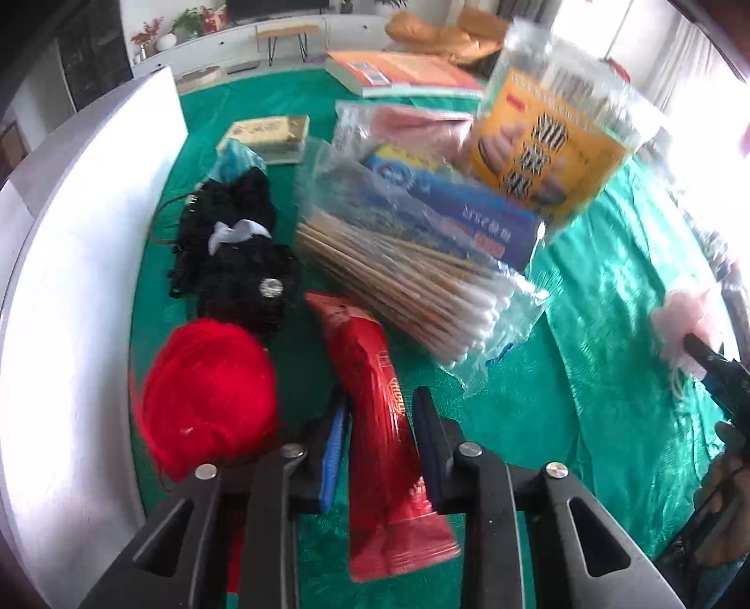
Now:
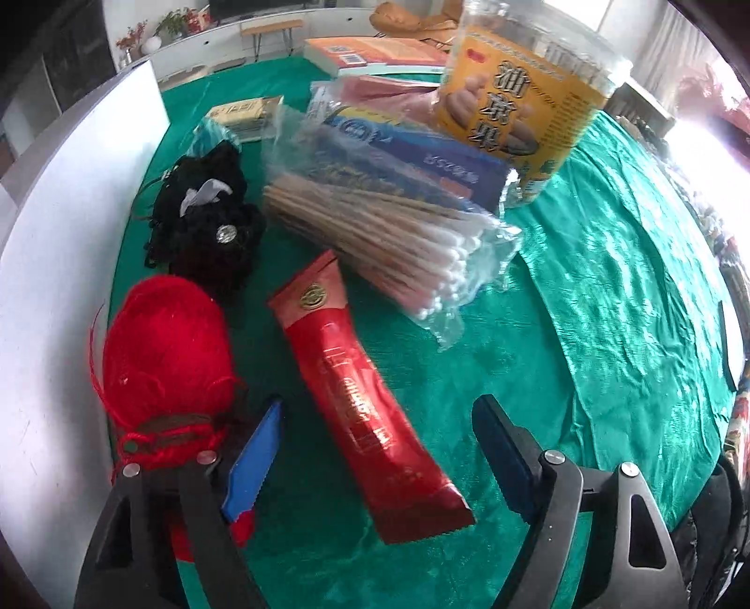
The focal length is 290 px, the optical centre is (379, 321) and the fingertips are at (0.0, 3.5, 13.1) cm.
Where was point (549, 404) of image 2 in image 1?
[556, 444]
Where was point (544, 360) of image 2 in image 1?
[555, 403]
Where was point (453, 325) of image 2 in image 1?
[478, 375]
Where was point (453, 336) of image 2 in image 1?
[477, 384]
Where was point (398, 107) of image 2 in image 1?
[429, 142]
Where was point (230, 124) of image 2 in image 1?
[255, 145]
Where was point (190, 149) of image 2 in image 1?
[214, 171]
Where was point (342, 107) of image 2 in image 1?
[378, 145]
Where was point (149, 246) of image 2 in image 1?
[173, 274]
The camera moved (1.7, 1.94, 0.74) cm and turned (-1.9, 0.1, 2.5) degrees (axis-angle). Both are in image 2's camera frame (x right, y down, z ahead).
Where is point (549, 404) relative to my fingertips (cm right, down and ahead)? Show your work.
Same point in image 1: (556, 444)
Lens distortion: too large to triangulate
Depth ≈ 14.0 cm
Right of the camera ≈ 9.7 cm
Down from the camera ≈ 4.7 cm
Offset = (right, down, depth) - fingertips = (9.7, 4.7, 14.0) - (0.0, 3.5, 13.1) = (9.7, 1.2, 0.9) cm
Between the fingers? no
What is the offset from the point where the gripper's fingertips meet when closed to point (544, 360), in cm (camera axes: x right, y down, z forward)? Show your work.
Same point in image 1: (555, 403)
Lens distortion: too large to triangulate
Depth ≈ 15.0 cm
Right of the camera ≈ 9.8 cm
Down from the camera ≈ 2.3 cm
Offset = (right, down, depth) - fingertips = (9.8, 2.3, 15.0) - (0.0, 3.5, 13.1) = (9.8, -1.2, 1.9) cm
Between the fingers? no
